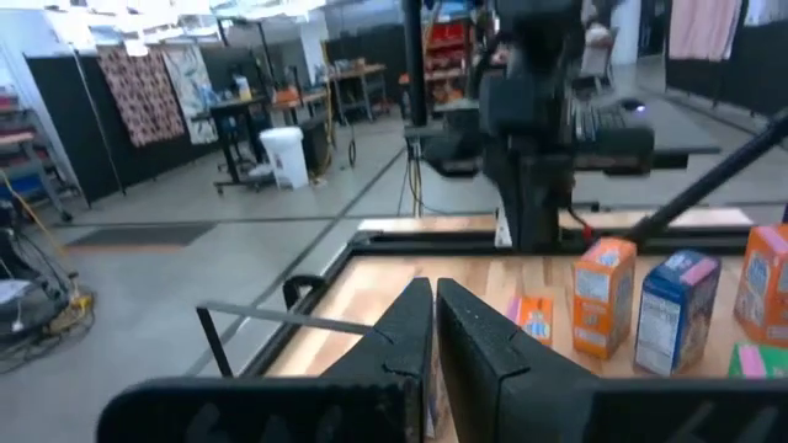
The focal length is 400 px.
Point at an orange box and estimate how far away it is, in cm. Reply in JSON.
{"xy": [606, 263], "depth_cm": 43.3}
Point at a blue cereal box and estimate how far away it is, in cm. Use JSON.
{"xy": [680, 283], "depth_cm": 38.4}
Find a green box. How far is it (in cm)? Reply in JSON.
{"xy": [759, 362], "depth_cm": 28.5}
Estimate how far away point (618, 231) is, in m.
0.70
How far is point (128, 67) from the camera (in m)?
4.78
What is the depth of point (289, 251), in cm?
292.4
